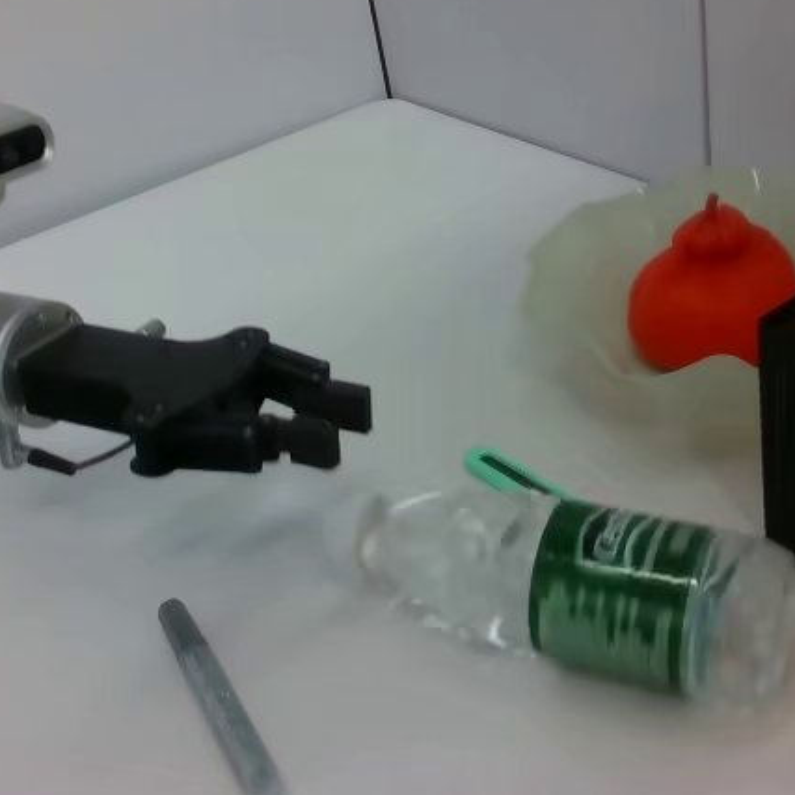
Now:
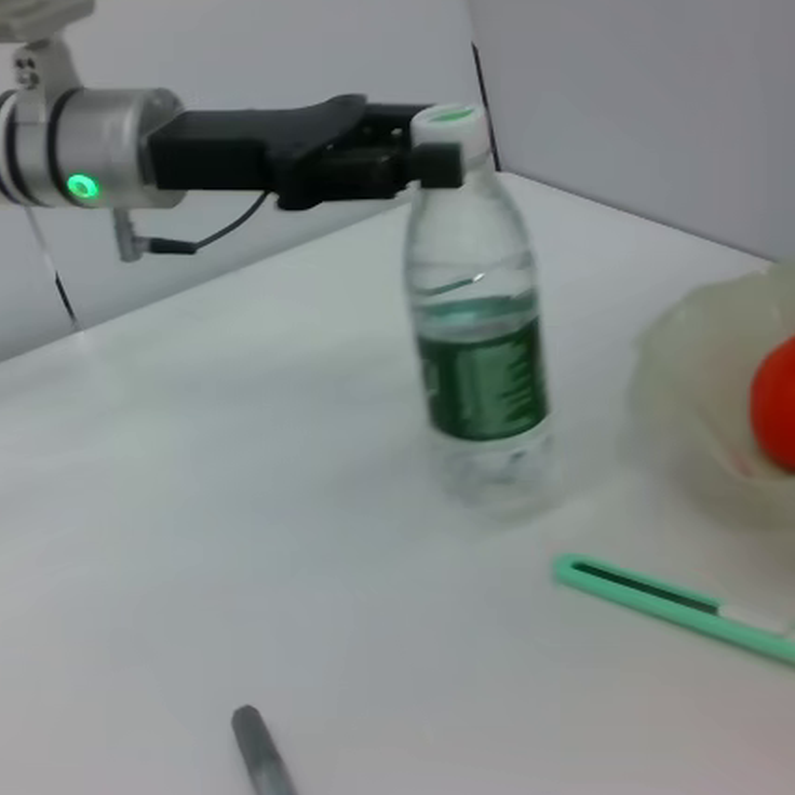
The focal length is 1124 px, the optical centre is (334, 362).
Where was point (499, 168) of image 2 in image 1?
[391, 95]
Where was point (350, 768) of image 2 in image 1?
[272, 648]
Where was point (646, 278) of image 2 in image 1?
[534, 199]
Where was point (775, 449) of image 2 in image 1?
[650, 350]
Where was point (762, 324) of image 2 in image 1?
[640, 239]
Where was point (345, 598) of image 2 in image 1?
[260, 500]
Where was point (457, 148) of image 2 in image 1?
moved
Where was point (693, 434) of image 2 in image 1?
[578, 340]
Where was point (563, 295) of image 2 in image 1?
[456, 216]
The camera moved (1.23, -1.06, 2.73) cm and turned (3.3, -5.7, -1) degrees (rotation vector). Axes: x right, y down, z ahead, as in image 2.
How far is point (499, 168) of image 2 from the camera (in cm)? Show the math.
Match in image 1: (391, 95)
Lens distortion: small
Corrected for the turn = (391, 95) rotated by (-3.3, 5.7, 1) degrees = (507, 162)
Parallax in x = 507 - 499 = 8 px, too small to triangulate
Estimated depth ≈ 101.5 cm
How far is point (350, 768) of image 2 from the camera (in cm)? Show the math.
Match in image 1: (272, 648)
Lens distortion: small
Corrected for the turn = (272, 648) rotated by (-3.3, 5.7, 1) degrees = (378, 718)
Parallax in y = 718 - 768 = -50 px
Pixels from centre = 718 - 362 = 356 px
Depth = (focal length * move down - pixels from centre * move ahead) / parallax = (1124 * (-1.06) - 356 * 2.73) / (-50) = (-1191.44 - 971.88) / (-50) = -2163.32 / (-50) = 43.3 cm
